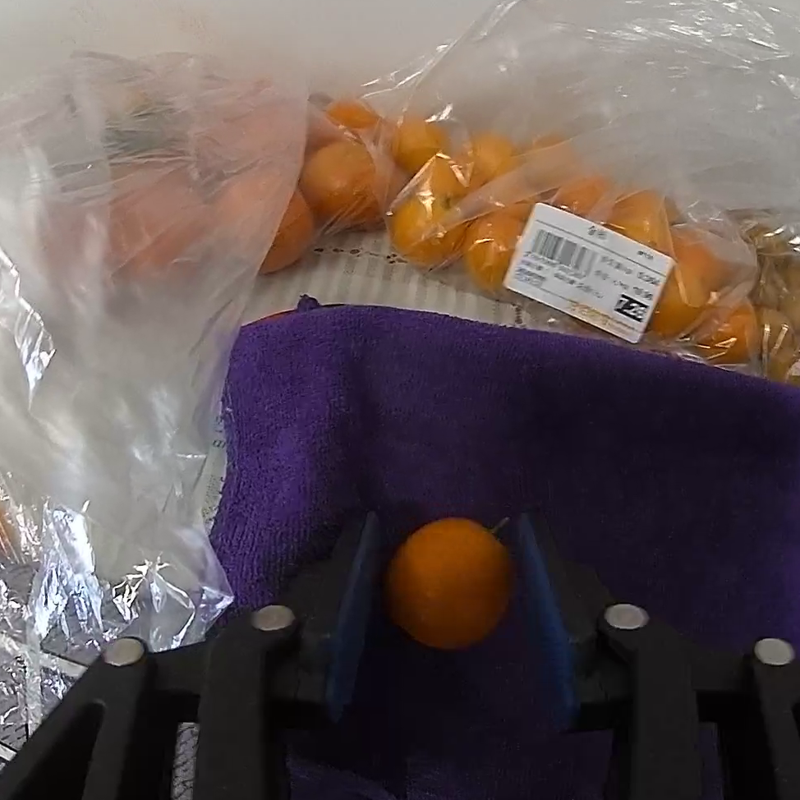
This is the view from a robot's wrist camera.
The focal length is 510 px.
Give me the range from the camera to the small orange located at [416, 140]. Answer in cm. About 18.0 cm
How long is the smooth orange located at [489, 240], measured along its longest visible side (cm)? About 3.1 cm
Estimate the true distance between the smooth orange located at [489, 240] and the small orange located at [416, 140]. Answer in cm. About 5.0 cm
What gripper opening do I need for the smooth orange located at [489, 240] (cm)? About 1.9 cm
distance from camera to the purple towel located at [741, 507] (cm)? About 15.9 cm
